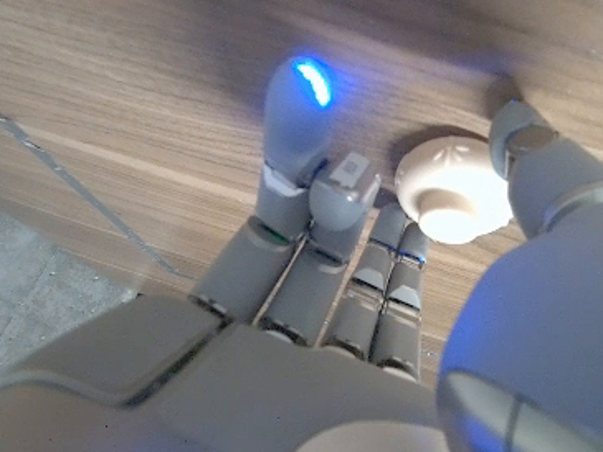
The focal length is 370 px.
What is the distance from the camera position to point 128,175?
292 millimetres

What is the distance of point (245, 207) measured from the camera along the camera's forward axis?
265 millimetres

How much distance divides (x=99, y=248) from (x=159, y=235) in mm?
191

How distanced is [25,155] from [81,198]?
0.189ft

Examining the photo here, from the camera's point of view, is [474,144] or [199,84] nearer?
[474,144]

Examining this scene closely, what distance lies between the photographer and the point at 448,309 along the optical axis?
0.950ft

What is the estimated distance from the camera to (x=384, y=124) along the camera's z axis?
0.148 meters

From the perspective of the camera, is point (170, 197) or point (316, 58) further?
point (170, 197)

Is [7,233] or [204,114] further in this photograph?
[7,233]

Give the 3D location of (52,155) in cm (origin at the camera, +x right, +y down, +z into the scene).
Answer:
(-17.9, -4.5, 31.1)

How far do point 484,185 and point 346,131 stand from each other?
6.2 cm

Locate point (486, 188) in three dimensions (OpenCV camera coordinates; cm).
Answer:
(6.9, -1.3, 12.8)

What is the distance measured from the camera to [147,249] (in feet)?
1.506

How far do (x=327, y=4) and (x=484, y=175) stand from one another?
73mm

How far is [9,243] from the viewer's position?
58.0 cm

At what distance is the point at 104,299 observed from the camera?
764 millimetres

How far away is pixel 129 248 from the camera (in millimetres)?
481

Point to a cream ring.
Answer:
(451, 192)
